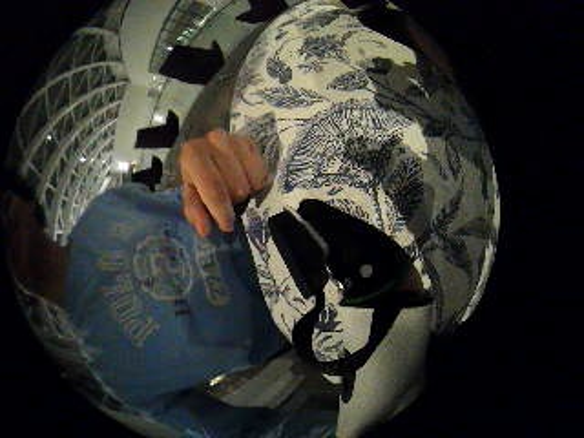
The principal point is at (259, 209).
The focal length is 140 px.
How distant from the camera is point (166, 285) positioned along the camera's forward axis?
178 mm

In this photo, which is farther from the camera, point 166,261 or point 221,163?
point 166,261

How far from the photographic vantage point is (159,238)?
21.6cm

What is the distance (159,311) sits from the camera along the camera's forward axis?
0.487 feet

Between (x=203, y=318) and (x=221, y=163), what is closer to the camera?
(x=221, y=163)

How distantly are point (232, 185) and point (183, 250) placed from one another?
7.08 inches

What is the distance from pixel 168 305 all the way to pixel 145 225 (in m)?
0.147

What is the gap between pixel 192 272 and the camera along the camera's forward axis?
21.0cm

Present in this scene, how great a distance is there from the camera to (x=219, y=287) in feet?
0.695

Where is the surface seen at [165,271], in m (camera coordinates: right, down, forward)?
(-0.152, 0.100, 0.190)

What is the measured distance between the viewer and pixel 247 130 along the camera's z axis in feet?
0.592

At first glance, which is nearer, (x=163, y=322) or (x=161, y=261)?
(x=163, y=322)

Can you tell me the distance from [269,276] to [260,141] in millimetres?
156

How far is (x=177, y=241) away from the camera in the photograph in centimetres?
23.1

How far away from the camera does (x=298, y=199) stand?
4.88 inches

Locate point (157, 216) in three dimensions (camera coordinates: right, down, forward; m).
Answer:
(-0.199, 0.014, 0.240)

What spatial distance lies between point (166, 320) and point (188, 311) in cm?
3.7

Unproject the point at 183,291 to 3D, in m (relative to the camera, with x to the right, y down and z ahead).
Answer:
(-0.119, 0.129, 0.186)

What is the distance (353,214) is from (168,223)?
0.944 feet

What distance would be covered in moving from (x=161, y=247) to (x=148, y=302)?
9.4 cm

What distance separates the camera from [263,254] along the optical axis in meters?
0.148
